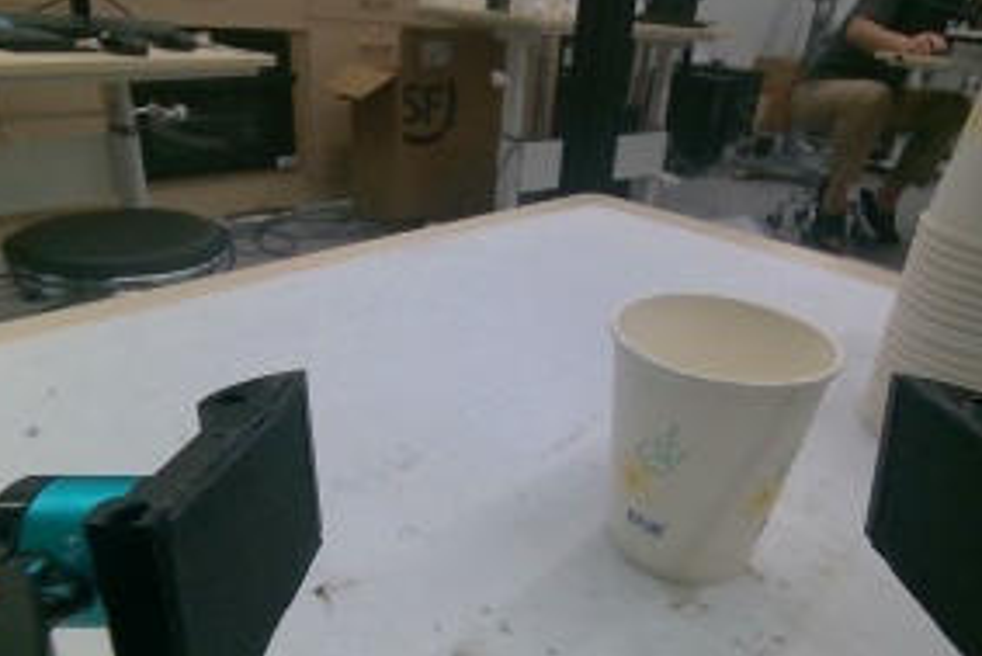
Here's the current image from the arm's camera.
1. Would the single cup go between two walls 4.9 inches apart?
Yes.
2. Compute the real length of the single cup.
3.8 inches.
